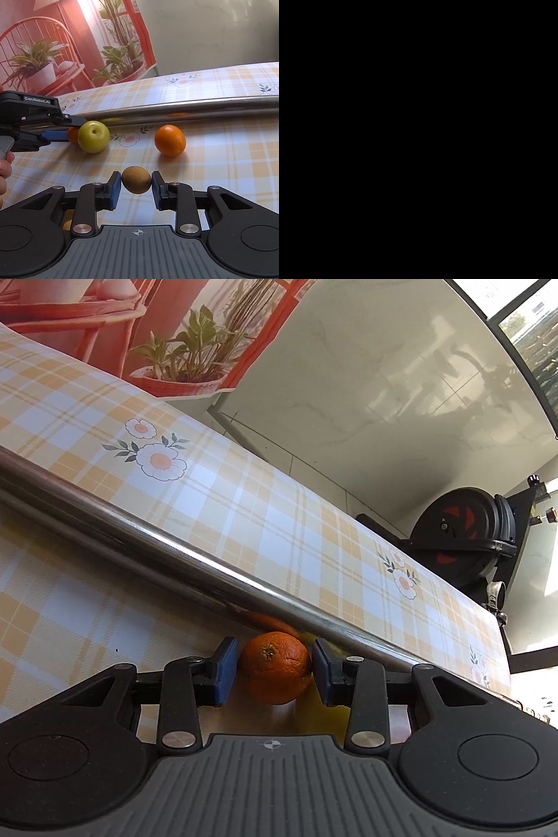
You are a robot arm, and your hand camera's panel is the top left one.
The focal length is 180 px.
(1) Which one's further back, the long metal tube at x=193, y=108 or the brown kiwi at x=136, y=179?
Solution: The long metal tube
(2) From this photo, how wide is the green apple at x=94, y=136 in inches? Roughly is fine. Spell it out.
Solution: Two inches
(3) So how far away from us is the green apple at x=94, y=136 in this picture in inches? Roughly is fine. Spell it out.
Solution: Ten inches
